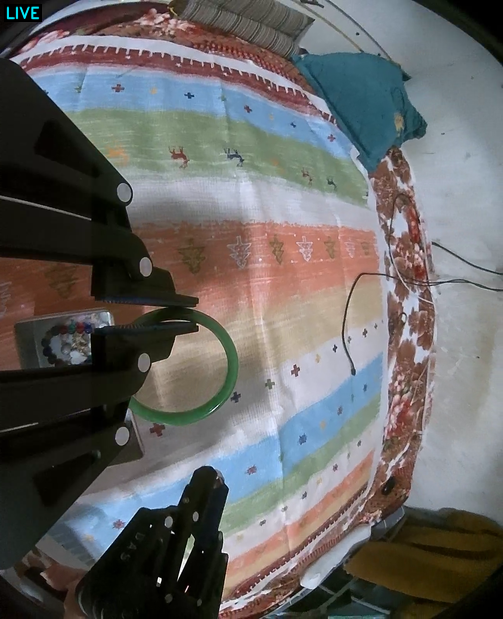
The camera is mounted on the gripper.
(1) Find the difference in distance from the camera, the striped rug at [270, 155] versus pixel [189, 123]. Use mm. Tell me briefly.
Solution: 79 mm, approximately.
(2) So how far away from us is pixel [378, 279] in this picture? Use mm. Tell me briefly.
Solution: That's 528 mm.
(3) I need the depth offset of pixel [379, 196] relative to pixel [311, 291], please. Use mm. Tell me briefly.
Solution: Close to 168 mm.
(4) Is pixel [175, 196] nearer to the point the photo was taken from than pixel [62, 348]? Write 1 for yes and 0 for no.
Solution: 0
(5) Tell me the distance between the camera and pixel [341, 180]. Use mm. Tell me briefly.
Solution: The camera is 441 mm from pixel [341, 180].
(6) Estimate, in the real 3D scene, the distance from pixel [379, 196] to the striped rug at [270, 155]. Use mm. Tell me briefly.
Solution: 425 mm or so.
